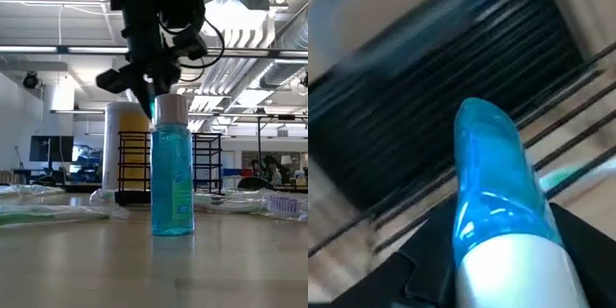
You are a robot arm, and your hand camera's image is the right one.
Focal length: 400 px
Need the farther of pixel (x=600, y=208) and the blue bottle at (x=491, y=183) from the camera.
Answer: Pixel (x=600, y=208).
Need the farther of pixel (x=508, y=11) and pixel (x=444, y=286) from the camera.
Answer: Pixel (x=508, y=11).
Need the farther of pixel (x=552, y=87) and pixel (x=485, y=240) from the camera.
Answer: Pixel (x=552, y=87).
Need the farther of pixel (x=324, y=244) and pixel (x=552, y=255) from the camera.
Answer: Pixel (x=324, y=244).
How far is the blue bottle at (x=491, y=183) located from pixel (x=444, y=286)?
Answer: 0.028m.
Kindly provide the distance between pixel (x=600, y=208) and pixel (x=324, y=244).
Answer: 0.186m.
